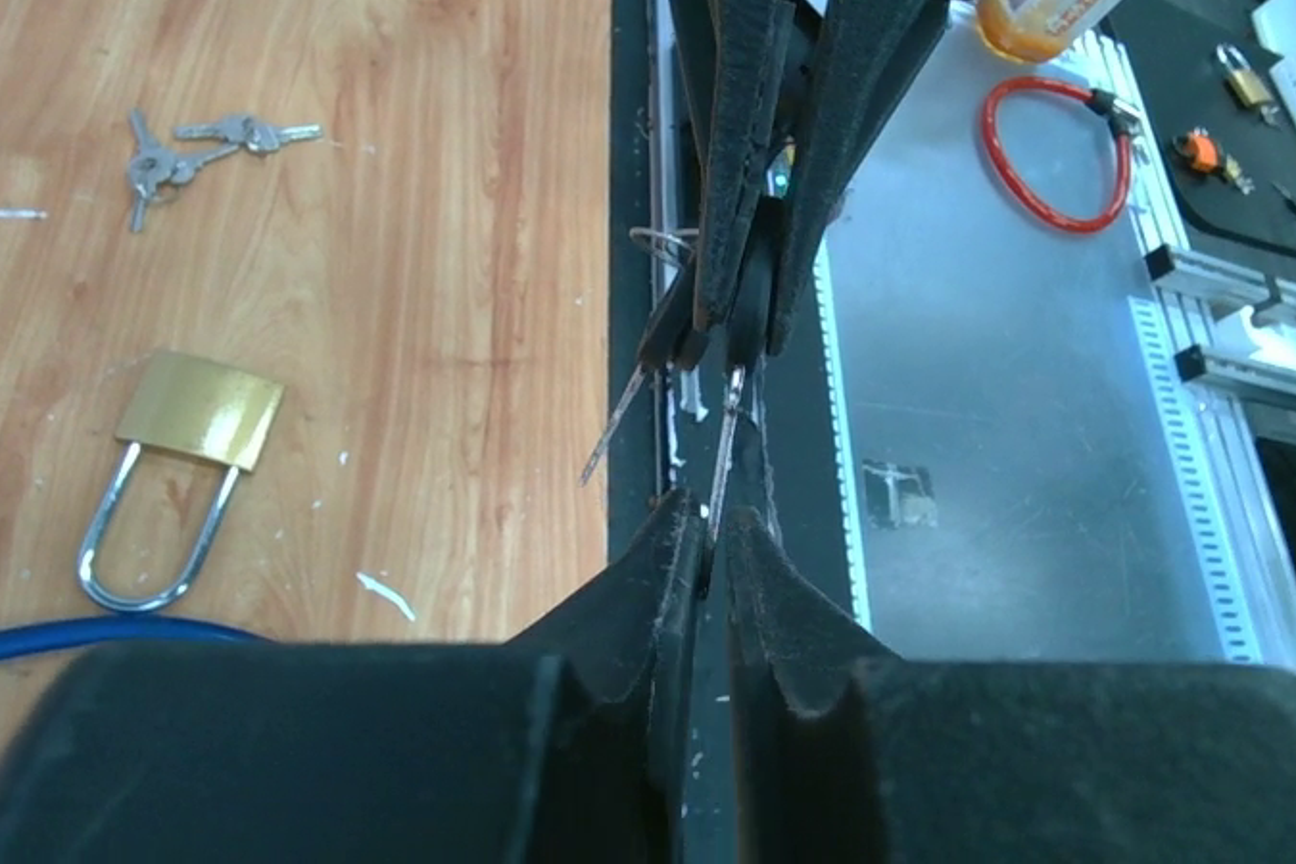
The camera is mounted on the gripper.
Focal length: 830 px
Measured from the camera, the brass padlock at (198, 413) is 37cm away.
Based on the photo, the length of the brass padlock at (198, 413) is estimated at 11cm.
